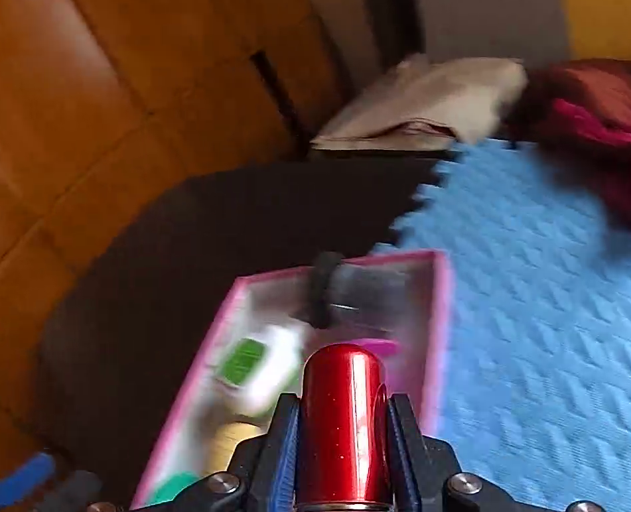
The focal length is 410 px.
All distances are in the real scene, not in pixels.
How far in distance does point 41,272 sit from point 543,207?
94.6 cm

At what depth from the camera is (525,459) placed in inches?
7.03

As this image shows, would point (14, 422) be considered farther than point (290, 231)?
Yes

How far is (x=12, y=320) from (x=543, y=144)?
1023 millimetres

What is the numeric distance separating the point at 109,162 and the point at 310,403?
3.170 ft

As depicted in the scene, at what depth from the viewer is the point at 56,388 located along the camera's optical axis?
51.1 cm

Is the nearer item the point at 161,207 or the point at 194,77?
the point at 161,207

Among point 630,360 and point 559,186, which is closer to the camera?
point 630,360

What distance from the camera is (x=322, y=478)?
0.09 m

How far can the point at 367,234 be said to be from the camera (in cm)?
41.0

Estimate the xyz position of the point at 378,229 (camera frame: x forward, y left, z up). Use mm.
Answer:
(408, -63, 27)

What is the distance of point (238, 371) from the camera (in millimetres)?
265

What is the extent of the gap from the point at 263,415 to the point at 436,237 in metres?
0.21

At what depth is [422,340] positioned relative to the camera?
266 millimetres

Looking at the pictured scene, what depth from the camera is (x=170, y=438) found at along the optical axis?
0.27 metres

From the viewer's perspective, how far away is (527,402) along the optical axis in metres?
0.20

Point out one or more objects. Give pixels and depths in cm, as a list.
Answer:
- red metal cylinder (346, 471): 9.0 cm

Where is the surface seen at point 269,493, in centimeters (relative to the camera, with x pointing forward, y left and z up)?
(7.2, 1.0, -4.7)
